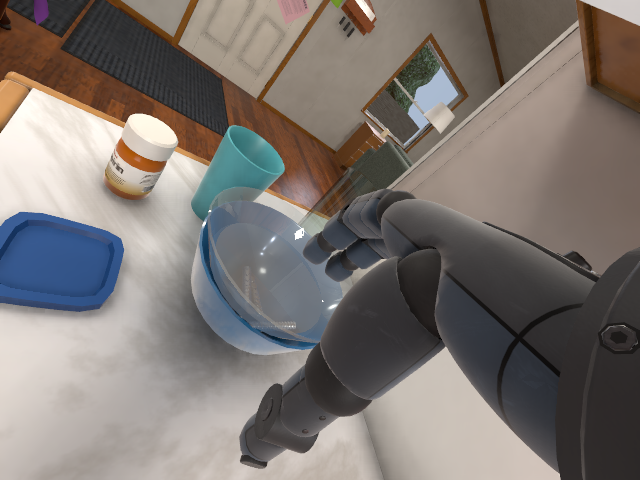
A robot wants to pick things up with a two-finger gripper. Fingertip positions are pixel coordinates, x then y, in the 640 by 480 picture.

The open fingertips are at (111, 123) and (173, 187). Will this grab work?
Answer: Yes

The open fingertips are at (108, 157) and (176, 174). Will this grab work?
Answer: Yes

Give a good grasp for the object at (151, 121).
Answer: [[101, 136], [176, 173]]

